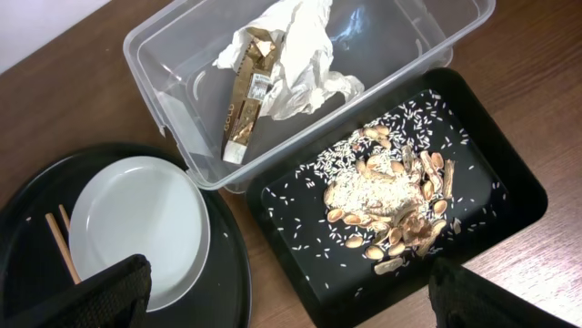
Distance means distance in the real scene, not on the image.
Measured point to point, pixel <499, 271> and pixel <178, 189> are 38.7 cm apart.
From the lens, pixel <305, 157> is about 35.8 cm away.
The range from the camera to pixel <40, 133> is 41.7 cm.
The segment joining pixel <26, 157> and pixel <40, 133> has a length of 3.8 cm.
The scene depth at pixel <356, 300> is 33.6 cm.
The z-distance from the camera to pixel <84, 120> is 41.1 cm.
The z-distance from the camera to pixel <26, 157> is 41.5 cm.
